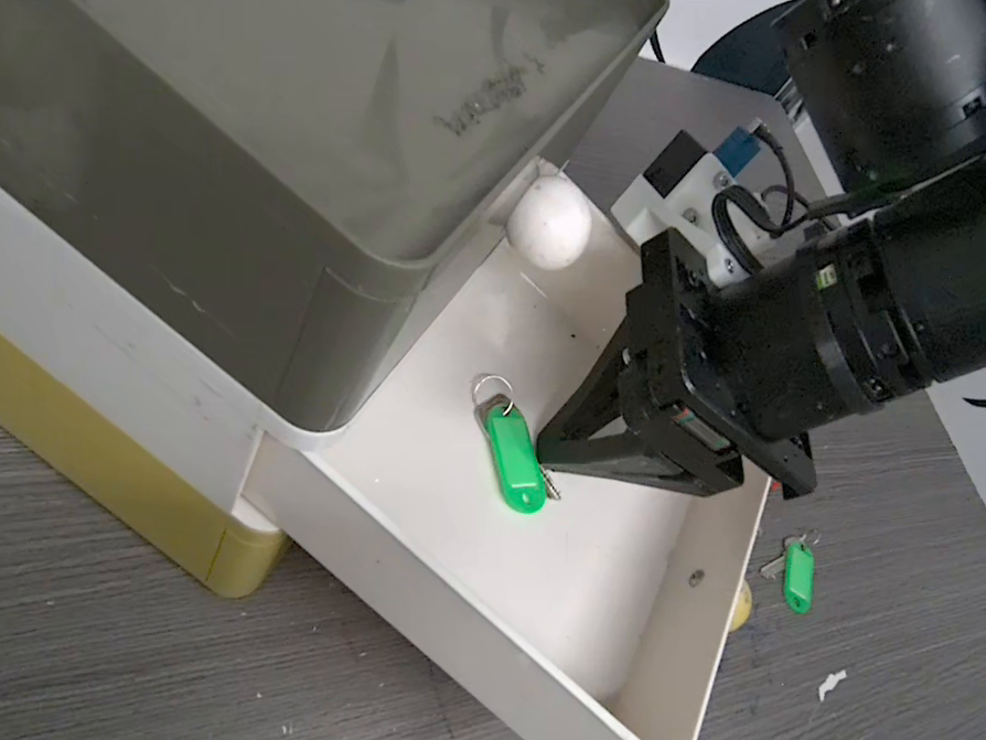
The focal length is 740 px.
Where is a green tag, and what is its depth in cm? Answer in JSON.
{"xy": [505, 424], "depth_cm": 32.4}
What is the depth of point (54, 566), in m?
0.297
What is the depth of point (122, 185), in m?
0.173
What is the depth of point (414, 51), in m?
0.201
